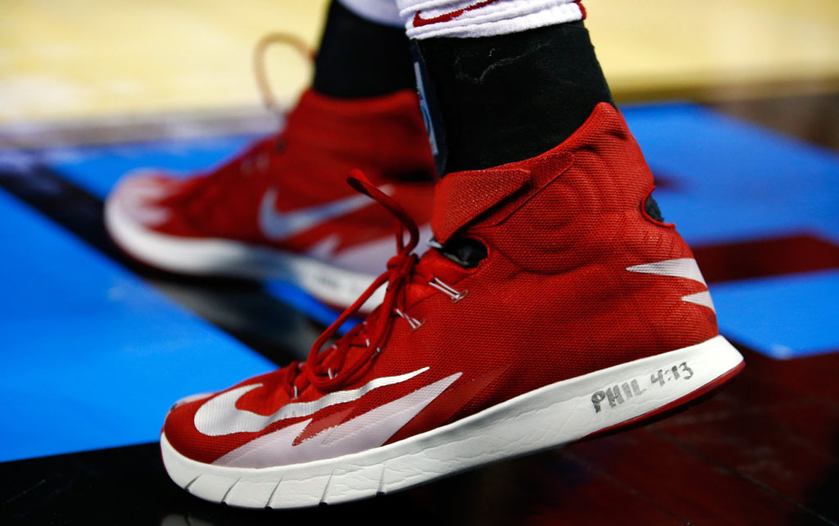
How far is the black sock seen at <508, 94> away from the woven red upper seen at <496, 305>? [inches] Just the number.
4.5
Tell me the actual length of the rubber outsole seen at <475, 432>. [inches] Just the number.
12.1
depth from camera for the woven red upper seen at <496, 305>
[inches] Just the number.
26.2
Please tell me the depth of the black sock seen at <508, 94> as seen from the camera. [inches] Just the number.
26.1
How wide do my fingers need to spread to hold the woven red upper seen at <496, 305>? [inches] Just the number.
4.6
